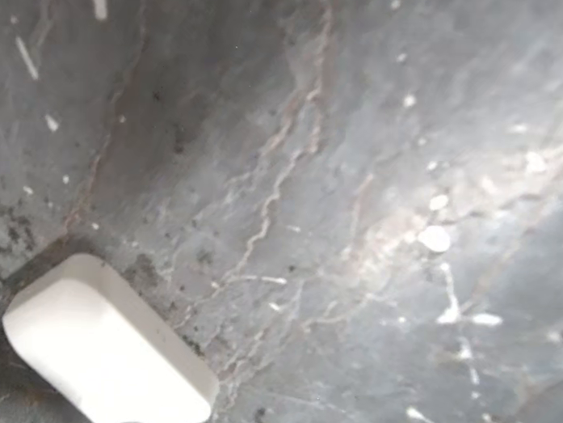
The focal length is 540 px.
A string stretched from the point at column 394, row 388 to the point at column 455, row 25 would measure 7.7cm.
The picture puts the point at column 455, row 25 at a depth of 8.7cm.
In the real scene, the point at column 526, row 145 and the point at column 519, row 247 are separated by 1.9cm, point to point.
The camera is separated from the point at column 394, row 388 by 13.3cm.
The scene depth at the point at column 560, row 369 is 12.1cm.
